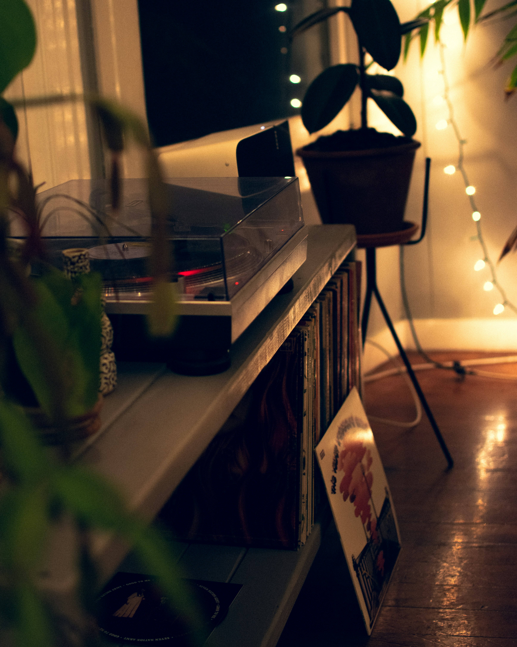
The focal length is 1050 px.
Query: Could you check which is nearer to the camera, the vinyl album cover on floor or the terracotta plant pot seen at 362,185?
Result: the vinyl album cover on floor
Query: Could you check which is nearer to the camera, the vinyl record on platter seen at 187,264 or the metal plant stand?
Result: the vinyl record on platter
Query: Would a ruler show the terracotta plant pot seen at 362,185 as wider than 10 cm?
Result: Yep
Query: Sanity check: how long is the vinyl record on platter seen at 187,264 really?
Result: Probably 25 cm.
Query: Length of the metal plant stand (longest side)?
Result: I'd say 70 cm.
